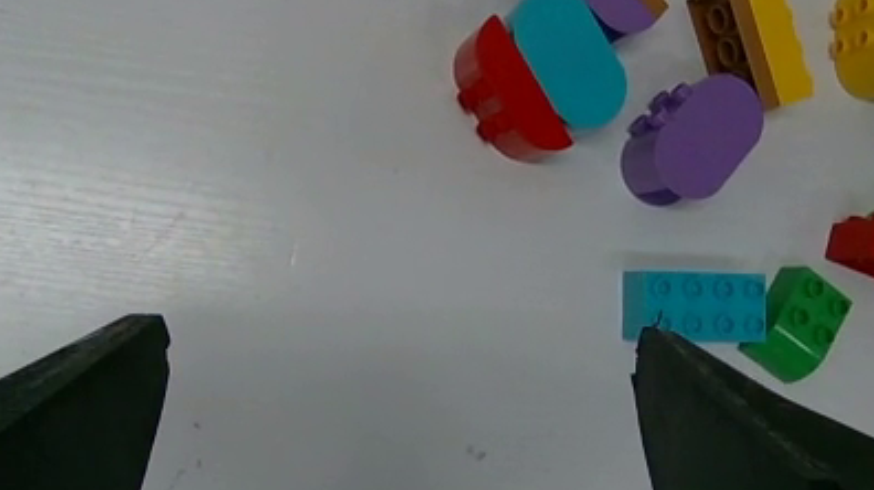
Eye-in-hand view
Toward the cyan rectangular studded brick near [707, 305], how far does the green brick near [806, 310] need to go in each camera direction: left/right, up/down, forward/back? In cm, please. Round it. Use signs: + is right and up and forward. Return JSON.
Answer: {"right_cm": -5, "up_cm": 0, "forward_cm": -1}
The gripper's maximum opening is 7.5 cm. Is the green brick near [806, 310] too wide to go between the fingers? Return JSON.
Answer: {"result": false}
